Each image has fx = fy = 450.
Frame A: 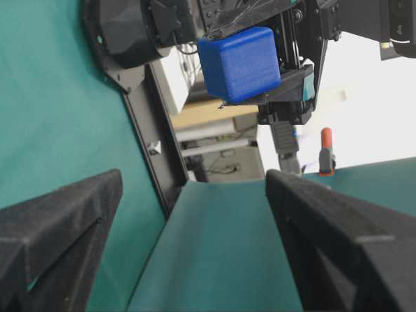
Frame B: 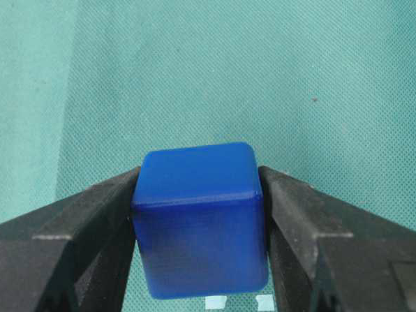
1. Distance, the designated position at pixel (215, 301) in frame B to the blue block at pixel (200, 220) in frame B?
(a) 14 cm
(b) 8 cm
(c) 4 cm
(b) 8 cm
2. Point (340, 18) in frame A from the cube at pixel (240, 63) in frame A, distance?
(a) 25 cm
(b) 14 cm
(b) 14 cm
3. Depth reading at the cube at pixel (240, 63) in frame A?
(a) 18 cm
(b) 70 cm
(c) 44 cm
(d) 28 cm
(d) 28 cm
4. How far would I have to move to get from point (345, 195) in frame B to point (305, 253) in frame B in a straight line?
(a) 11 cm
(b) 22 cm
(a) 11 cm
